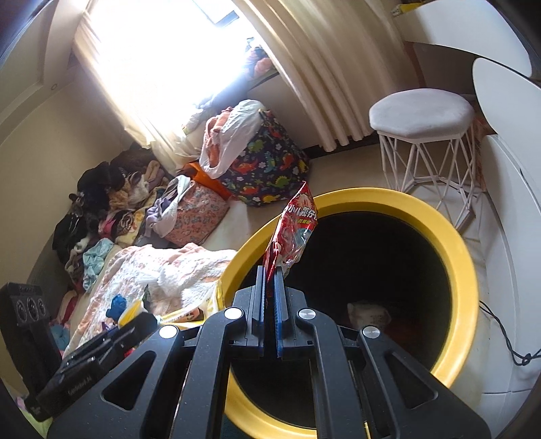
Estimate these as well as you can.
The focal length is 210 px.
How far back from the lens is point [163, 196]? 148.2cm
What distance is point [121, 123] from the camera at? 150.5cm
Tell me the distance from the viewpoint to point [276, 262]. 12.3cm
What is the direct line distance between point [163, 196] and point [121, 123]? 100.9cm
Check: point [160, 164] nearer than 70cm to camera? no
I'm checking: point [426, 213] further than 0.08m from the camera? yes
